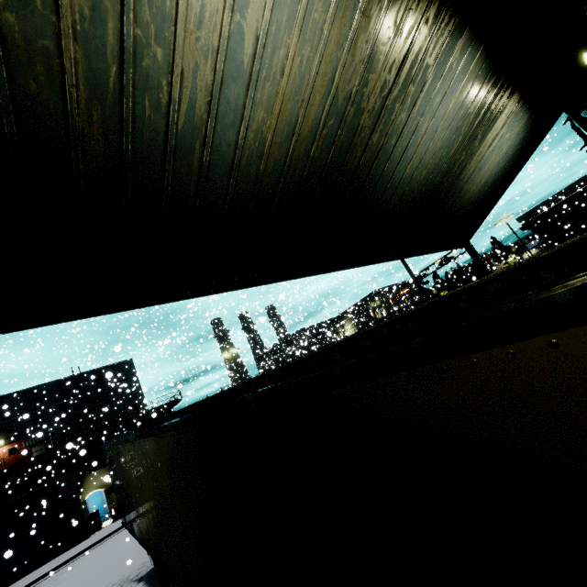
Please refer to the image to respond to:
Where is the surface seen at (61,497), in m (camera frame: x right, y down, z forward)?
(-17.70, 15.60, 22.44)

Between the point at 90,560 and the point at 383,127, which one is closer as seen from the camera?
the point at 383,127

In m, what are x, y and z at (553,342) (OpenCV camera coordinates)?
(0.79, 0.15, 0.89)

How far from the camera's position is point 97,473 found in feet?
98.8

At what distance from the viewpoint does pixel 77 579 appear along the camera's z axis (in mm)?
13750

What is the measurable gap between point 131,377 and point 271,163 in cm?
3871

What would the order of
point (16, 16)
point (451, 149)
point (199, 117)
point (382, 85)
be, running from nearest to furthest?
point (16, 16)
point (199, 117)
point (382, 85)
point (451, 149)

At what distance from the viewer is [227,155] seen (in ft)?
13.5

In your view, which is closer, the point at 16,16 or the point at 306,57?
the point at 16,16

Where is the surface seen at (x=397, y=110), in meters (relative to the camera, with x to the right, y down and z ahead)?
(2.02, -3.56, 5.71)

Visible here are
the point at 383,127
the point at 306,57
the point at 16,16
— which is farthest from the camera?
the point at 383,127

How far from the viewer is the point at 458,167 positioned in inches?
351

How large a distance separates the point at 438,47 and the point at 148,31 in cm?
516

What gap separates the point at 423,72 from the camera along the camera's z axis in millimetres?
5512

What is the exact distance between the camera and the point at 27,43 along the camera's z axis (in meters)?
2.44

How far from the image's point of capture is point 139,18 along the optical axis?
2.75 meters

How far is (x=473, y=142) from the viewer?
28.0 feet

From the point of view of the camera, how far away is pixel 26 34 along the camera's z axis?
7.88 ft

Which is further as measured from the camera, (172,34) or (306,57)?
(306,57)

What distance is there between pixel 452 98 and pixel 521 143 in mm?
6774

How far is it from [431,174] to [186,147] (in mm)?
6974

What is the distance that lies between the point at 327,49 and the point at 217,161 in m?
2.18

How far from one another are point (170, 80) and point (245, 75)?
3.09 ft
